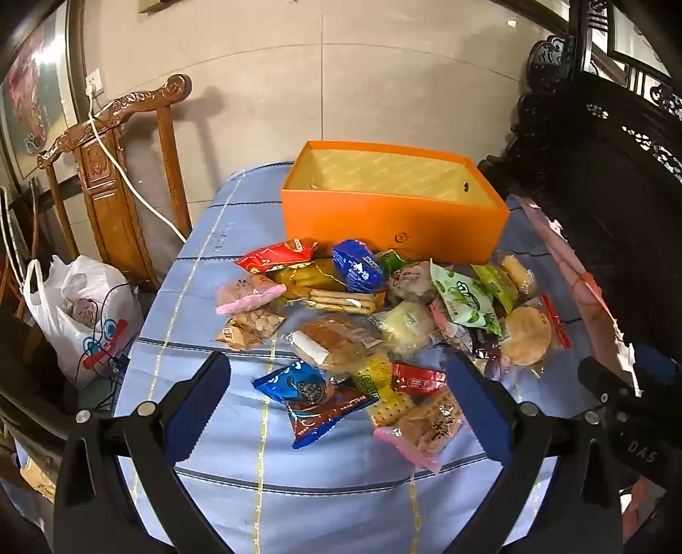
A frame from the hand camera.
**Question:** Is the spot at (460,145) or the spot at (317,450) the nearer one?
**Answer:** the spot at (317,450)

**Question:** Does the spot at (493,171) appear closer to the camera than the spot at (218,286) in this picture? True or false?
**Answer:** false

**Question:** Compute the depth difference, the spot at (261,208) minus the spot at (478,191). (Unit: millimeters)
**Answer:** My estimate is 99 millimetres.

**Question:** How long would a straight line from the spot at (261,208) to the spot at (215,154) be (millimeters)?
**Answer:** That's roughly 256 millimetres.

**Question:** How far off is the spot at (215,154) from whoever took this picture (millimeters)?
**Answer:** Somewhere near 586 millimetres.

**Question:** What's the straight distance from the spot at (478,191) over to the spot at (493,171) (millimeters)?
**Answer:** approx 191 millimetres

